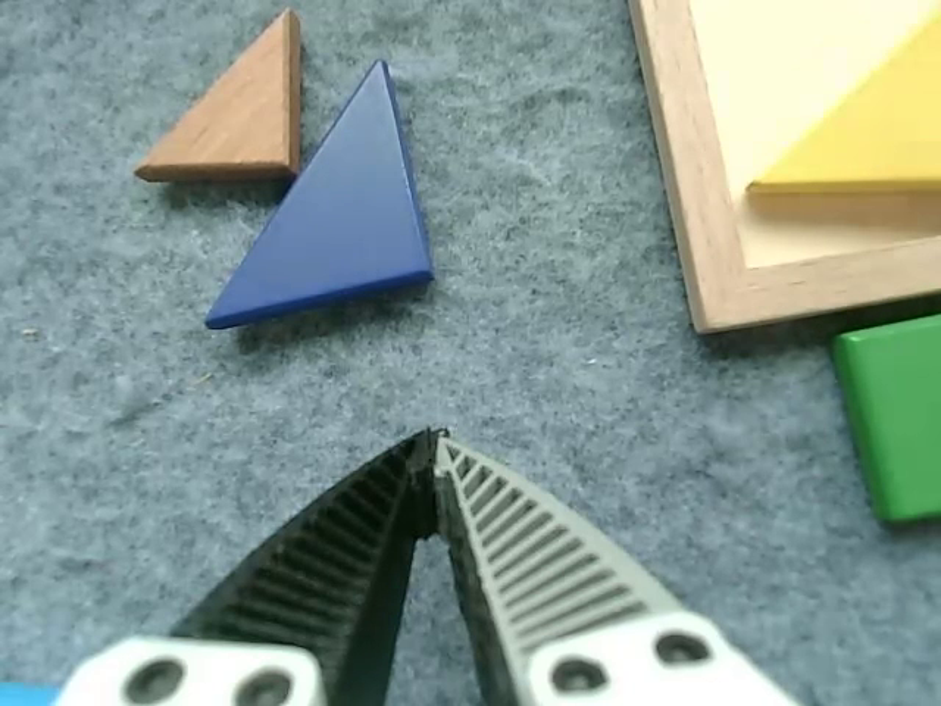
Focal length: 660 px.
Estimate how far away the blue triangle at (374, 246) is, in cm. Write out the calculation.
Real size ≈ 3.4 cm
Opposite edges: (288, 189), (427, 282)
Size in pixels = √((427 - 288)² + (282 - 189)²) = 167 px
Depth = focal length × real size / size in pixels = 660 × 3.4 / 167 = 13.4 cm
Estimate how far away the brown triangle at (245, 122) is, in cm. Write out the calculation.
Real size ≈ 2.5 cm
Opposite edges: (210, 88), (297, 171)
Size in pixels = √((297 - 210)² + (171 - 88)²) = 120 px
Depth = focal length × real size / size in pixels = 660 × 2.5 / 120 = 13.8 cm
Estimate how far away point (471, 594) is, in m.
0.094
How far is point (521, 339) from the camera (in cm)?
13.7
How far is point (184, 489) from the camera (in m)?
0.143
